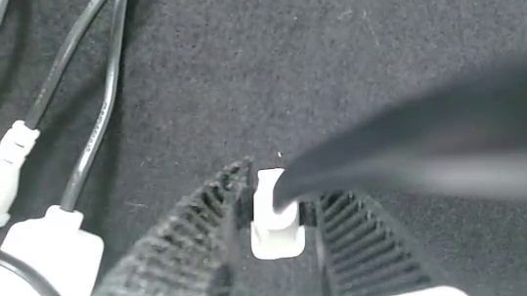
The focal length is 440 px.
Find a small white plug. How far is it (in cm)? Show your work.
Position in the image: (275, 227)
Edge pixels: (253, 213), (298, 213)
Size in the image = 298 - 253 = 45 px
Actual size ≈ 1.2 cm
Distance = focal length × actual size / size in the image = 440 × 1.2 / 45 = 11.7 cm
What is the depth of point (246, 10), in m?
0.171
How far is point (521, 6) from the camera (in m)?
0.165
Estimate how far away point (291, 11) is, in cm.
17.0
